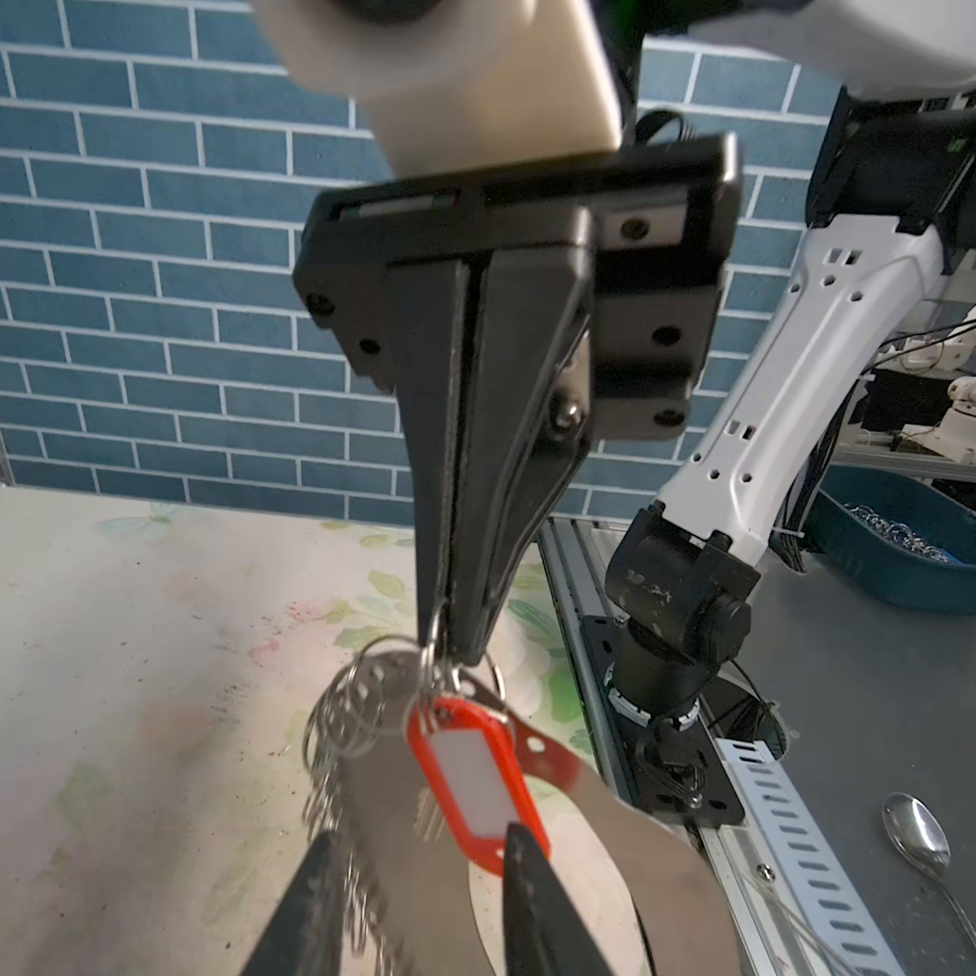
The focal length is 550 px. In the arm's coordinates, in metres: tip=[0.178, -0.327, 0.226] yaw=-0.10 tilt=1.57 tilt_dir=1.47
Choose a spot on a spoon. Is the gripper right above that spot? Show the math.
Spoon: pixel (917, 836)
Spot straight below the gripper: below the image
Error right in the image ≈ 0.331 m
Error up in the image ≈ 0.163 m
Image right, in the arm's axes = (cos(yaw), sin(yaw)) = (cos(-0.10), sin(-0.10)) = (0.995, -0.100)
Image up, in the arm's axes = (-sin(yaw), cos(yaw)) = (0.100, 0.995)
Move = error right * image right + error up * image up = 0.331 * (0.995, -0.100) + 0.163 * (0.100, 0.995) = (0.346, 0.129) m
Target = tip + move = (0.178, -0.327) + (0.346, 0.129) = (0.524, -0.198) m
Distance to move = sqrt(0.346^2 + 0.129^2) = 0.369 m
Lined up (within 0.02 m)? 0.369 >= 0.02, so no
